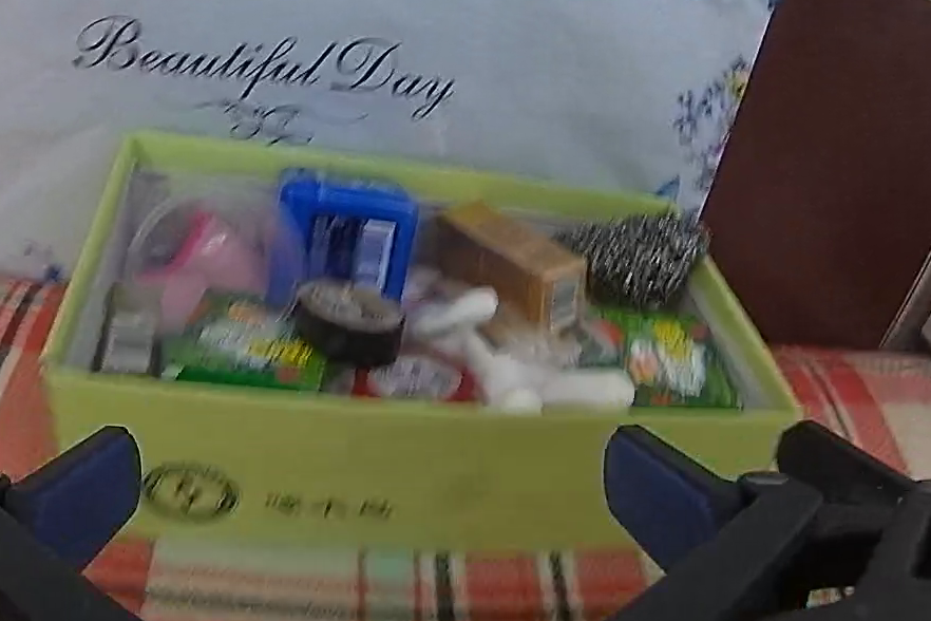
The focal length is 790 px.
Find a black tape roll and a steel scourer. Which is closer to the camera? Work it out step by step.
Black tape roll: at (349, 321), depth: about 30.5 cm
Steel scourer: at (641, 252), depth: about 35.5 cm
Depths: 30.5 < 35.5
Closer to the camera: black tape roll
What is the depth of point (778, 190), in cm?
41.0
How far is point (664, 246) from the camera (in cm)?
35.4
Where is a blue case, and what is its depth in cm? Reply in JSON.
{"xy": [346, 229], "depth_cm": 32.7}
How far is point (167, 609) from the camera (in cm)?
25.9
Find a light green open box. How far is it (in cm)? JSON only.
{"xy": [487, 462], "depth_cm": 26.2}
